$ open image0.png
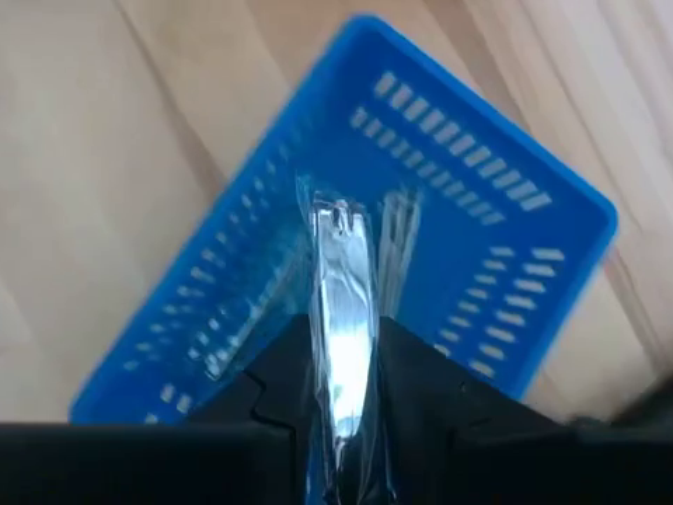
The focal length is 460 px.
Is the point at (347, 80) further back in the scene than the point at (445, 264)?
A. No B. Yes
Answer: A. No
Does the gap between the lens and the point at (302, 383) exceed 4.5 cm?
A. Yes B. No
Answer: A. Yes
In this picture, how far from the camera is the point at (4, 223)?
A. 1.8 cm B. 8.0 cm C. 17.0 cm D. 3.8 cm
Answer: C. 17.0 cm
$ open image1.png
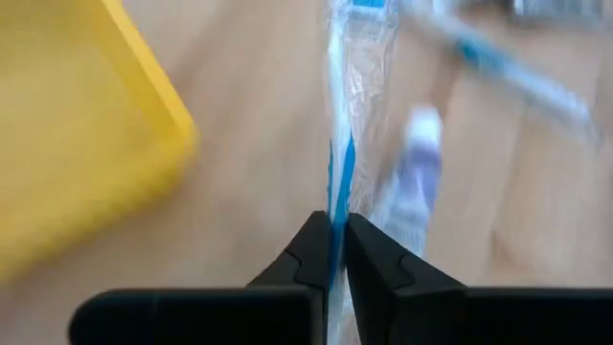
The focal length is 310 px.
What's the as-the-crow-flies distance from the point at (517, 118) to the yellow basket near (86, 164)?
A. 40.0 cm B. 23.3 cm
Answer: B. 23.3 cm
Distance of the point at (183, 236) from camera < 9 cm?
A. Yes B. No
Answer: B. No
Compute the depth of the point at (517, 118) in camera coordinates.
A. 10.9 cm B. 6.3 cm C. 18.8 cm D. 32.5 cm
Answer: C. 18.8 cm
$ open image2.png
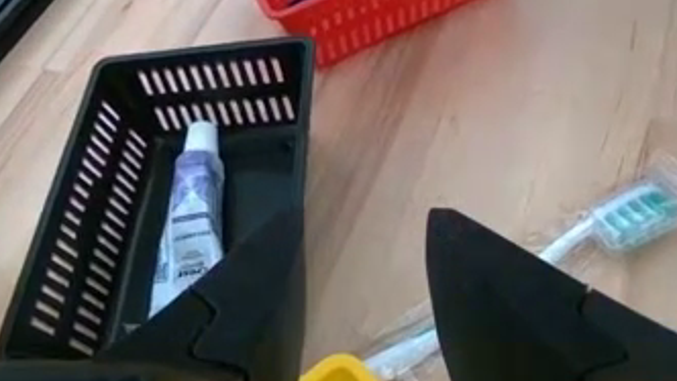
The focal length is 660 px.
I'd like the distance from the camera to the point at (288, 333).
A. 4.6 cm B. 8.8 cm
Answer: B. 8.8 cm
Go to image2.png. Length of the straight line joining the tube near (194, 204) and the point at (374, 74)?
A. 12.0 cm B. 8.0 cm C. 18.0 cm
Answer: A. 12.0 cm
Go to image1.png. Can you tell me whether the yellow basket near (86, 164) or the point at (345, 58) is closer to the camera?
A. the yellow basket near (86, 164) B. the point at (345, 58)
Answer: A. the yellow basket near (86, 164)
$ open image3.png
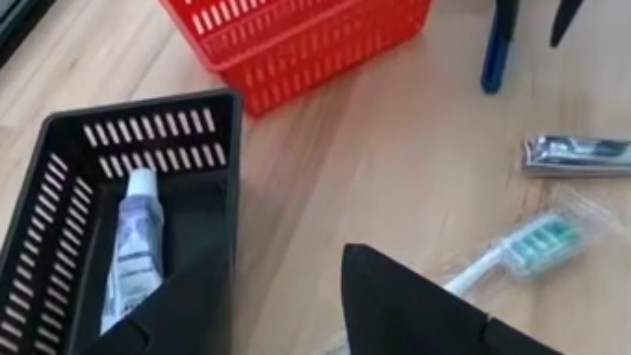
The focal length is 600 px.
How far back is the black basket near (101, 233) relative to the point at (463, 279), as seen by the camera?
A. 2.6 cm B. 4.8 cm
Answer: B. 4.8 cm
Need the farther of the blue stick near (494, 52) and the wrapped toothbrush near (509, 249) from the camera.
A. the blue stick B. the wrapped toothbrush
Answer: A. the blue stick
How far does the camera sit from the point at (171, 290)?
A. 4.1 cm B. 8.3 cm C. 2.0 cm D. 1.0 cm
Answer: B. 8.3 cm
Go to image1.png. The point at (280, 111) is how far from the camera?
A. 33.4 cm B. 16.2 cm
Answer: B. 16.2 cm
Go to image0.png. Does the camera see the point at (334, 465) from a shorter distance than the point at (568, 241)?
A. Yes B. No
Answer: A. Yes
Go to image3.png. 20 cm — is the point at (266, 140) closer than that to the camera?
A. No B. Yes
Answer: A. No
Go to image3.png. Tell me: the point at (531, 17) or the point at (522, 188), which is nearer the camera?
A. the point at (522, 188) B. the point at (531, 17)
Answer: A. the point at (522, 188)
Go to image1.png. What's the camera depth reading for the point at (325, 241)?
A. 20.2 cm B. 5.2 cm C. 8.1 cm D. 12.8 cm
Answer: C. 8.1 cm
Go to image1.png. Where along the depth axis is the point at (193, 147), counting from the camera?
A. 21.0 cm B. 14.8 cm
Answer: B. 14.8 cm
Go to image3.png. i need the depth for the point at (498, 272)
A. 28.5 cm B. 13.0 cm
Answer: A. 28.5 cm
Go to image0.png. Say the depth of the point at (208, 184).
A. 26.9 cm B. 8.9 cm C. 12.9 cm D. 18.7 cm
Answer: D. 18.7 cm
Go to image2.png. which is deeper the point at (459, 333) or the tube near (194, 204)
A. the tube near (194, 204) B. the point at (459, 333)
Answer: A. the tube near (194, 204)
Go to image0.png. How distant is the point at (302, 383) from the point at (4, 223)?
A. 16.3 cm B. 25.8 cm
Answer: A. 16.3 cm
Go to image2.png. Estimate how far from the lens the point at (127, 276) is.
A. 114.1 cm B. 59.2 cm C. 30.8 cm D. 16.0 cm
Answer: C. 30.8 cm
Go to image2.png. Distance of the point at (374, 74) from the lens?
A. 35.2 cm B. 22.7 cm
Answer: A. 35.2 cm
